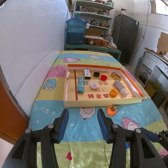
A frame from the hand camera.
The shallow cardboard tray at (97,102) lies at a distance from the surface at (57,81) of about 7.3 inches.
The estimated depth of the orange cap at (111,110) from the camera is 8.4 inches.
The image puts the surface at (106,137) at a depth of 2.5 inches.
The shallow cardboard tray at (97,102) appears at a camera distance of 8.5 inches.
